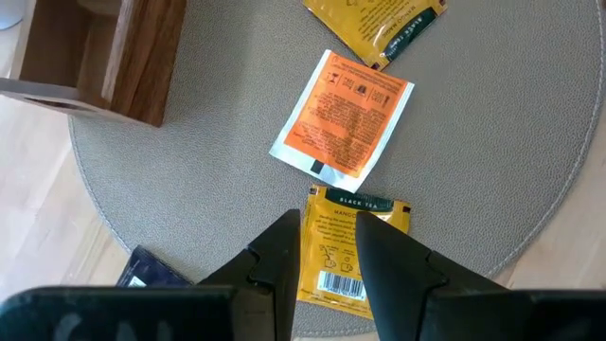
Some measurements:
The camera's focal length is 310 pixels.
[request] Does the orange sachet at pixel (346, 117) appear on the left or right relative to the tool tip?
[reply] Right.
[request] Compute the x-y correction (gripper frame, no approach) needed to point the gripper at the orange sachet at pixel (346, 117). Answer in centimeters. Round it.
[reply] Right: 2cm; up: 2cm.
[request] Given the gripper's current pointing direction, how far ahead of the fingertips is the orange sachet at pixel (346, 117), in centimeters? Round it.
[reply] 11cm.
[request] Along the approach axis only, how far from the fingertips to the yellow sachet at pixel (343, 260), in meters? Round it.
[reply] 0.07m.
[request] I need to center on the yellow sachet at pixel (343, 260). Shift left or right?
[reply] Right.
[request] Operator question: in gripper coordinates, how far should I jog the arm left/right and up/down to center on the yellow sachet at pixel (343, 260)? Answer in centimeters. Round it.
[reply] Right: 1cm; down: 7cm.
